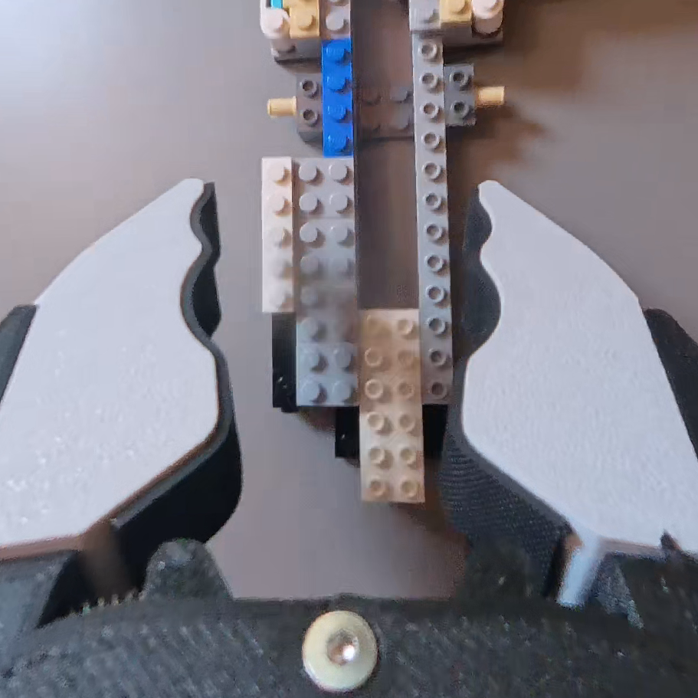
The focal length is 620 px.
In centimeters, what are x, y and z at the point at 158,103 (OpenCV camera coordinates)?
(-5.8, -7.7, 17.4)

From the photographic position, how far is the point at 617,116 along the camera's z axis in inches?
6.38

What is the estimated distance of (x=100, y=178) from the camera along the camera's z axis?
179mm

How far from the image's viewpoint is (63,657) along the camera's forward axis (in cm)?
5.5

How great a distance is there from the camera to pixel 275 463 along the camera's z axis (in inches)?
7.25

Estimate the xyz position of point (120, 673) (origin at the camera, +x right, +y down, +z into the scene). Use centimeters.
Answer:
(-1.8, 2.4, 5.4)

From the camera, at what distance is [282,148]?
172 millimetres

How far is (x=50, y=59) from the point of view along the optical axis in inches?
6.92

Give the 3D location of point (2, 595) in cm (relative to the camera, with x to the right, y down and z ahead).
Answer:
(-3.2, 2.1, 6.3)

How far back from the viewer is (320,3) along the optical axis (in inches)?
5.95

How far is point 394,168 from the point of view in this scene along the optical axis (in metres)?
0.170

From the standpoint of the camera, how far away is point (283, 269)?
158 millimetres
